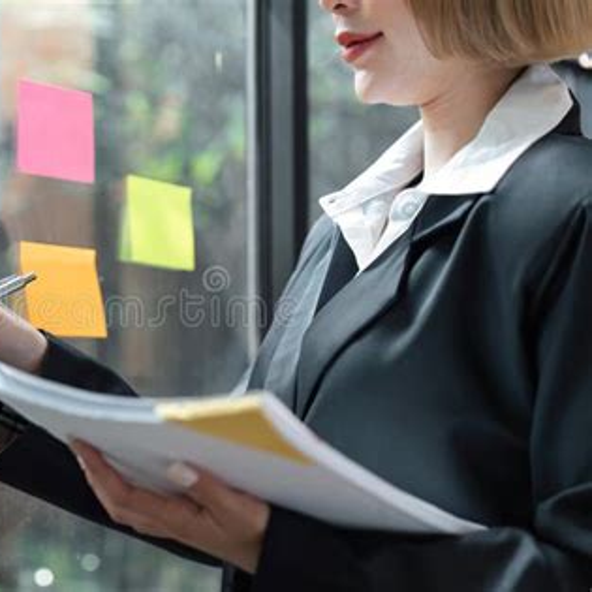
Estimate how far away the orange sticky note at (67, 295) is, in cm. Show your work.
Opposite edges: (62, 245), (62, 336)
Physical size ≈ 7.1 cm
Apparent size = 336 − 245 = 91 px
Focal length ≈ 2560 px
Depth = focal length × physical size / apparent size = 2560 × 7.1 / 91 = 199.7 cm
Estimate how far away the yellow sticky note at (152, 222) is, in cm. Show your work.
Opposite edges: (158, 180), (158, 268)
Physical size ≈ 7.2 cm
Apparent size = 268 − 180 = 88 px
Depth = focal length × physical size / apparent size = 2560 × 7.2 / 88 = 209.5 cm
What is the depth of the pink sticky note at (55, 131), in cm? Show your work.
Opposite edges: (55, 85), (55, 178)
Physical size ≈ 7.2 cm
Apparent size = 178 − 85 = 93 px
Depth = focal length × physical size / apparent size = 2560 × 7.2 / 93 = 198.2 cm
